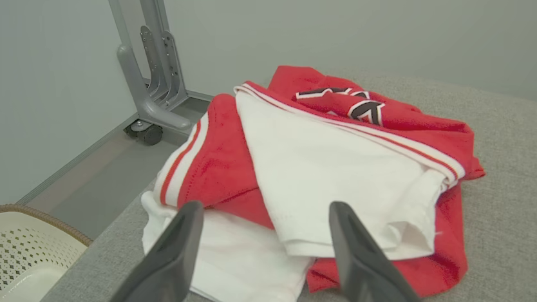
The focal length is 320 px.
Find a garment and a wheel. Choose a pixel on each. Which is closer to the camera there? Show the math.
Garment: pixel (300, 145), depth: about 19.3 cm
Wheel: pixel (151, 135), depth: about 84.3 cm
Depths: 19.3 < 84.3
Closer: garment
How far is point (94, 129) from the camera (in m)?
0.706
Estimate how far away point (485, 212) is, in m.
0.197
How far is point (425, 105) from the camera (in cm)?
29.4
